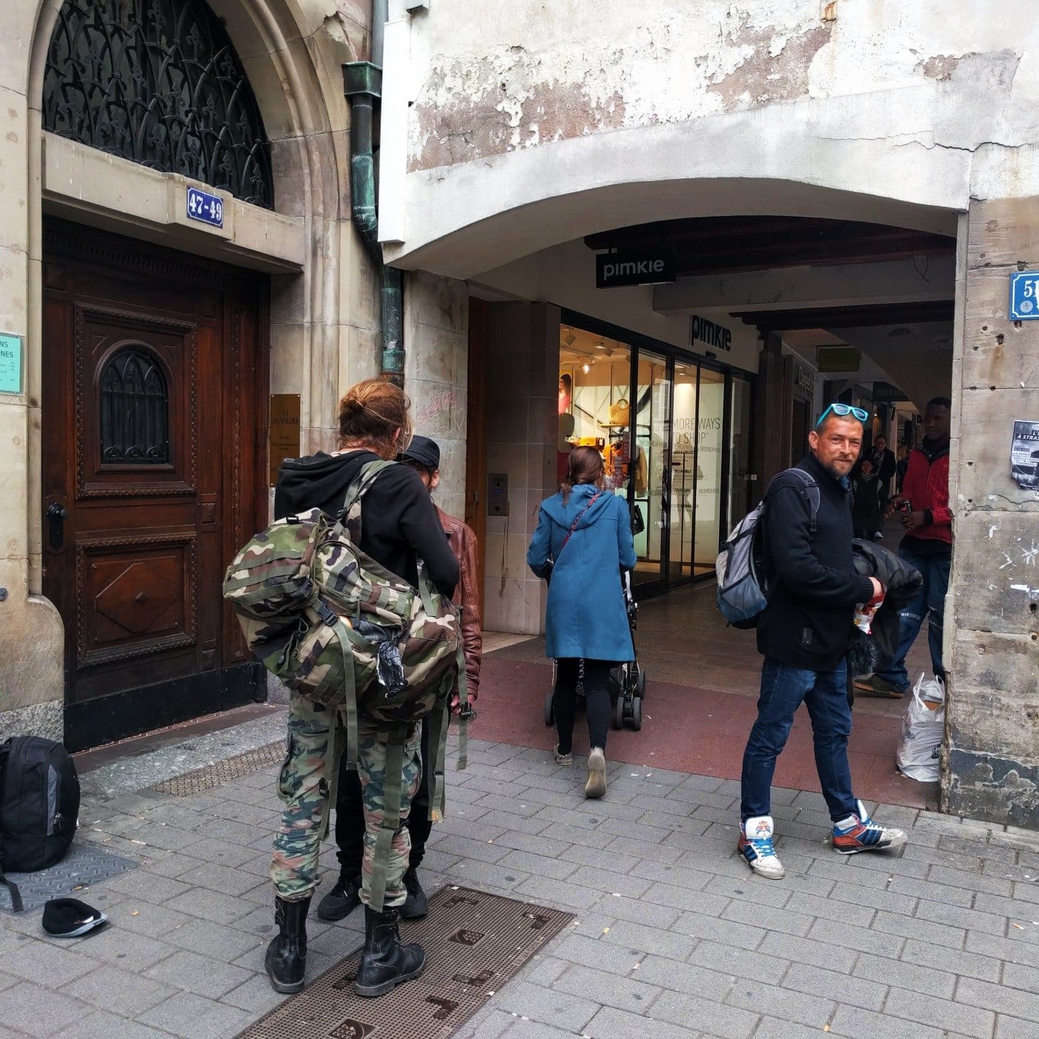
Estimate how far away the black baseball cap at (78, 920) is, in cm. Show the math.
Opposite edges: (42, 918), (107, 918)
True size ≈ 22.4 cm
Apparent size = 107 - 42 = 65 px
Focal length ≈ 1010 px
Depth = focal length · true size / apparent size = 1010 · 22.4 / 65 = 348.1 cm
